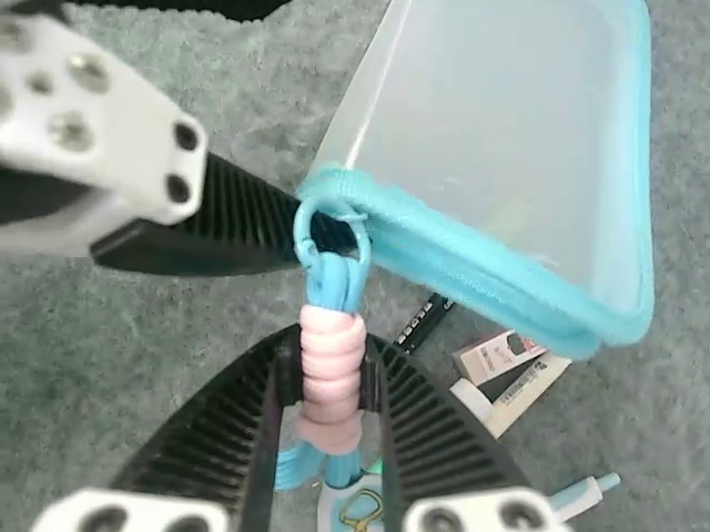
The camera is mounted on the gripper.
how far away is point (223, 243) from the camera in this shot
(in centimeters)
Approximately 9.6 centimeters.
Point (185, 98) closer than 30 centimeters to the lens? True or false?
True.
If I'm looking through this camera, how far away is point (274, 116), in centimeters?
Approximately 24.3 centimeters.
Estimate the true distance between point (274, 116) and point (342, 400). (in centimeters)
Approximately 16.3 centimeters.
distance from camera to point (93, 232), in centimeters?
Approximately 8.5 centimeters.
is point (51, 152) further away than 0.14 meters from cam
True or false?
False.
